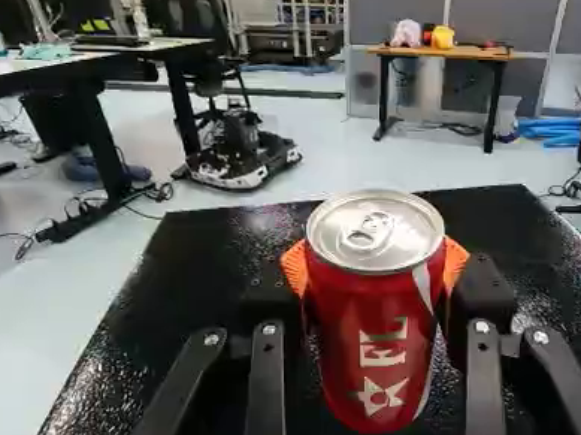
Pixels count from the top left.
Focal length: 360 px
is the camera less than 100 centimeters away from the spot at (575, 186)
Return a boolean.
false

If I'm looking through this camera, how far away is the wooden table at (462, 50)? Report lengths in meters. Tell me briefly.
The estimated depth of the wooden table at (462, 50) from the camera is 2.258 meters.

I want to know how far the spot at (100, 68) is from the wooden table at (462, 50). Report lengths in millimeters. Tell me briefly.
The distance of the spot at (100, 68) from the wooden table at (462, 50) is about 2153 millimeters.

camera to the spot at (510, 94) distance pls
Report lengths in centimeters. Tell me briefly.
From where the picture was taken, the spot at (510, 94) is about 265.5 centimeters away.

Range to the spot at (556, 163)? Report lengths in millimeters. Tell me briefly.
In this image, the depth of the spot at (556, 163) is roughly 2167 millimeters.

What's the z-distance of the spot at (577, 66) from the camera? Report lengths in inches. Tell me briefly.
Looking through the camera, the spot at (577, 66) is about 92.5 inches away.

